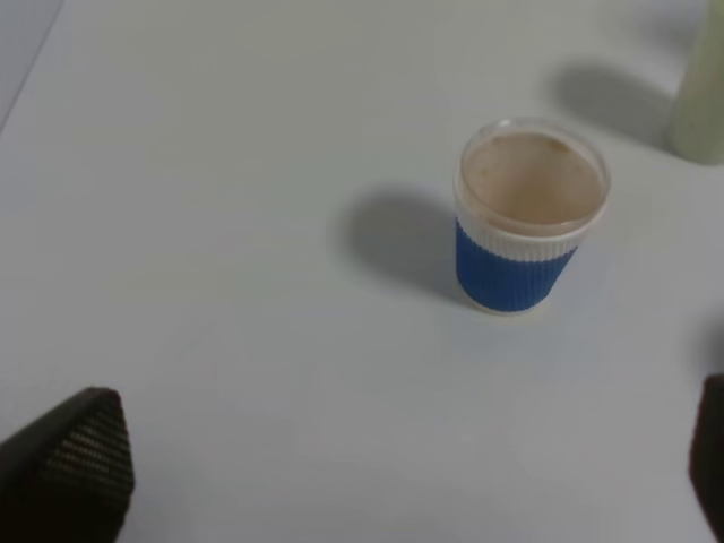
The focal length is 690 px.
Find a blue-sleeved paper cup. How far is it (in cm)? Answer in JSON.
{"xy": [511, 259], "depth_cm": 35.0}
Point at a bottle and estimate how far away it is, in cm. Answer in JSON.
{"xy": [697, 119], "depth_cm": 44.8}
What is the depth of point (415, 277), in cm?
42.2
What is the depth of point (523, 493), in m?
0.34
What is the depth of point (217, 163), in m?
0.49
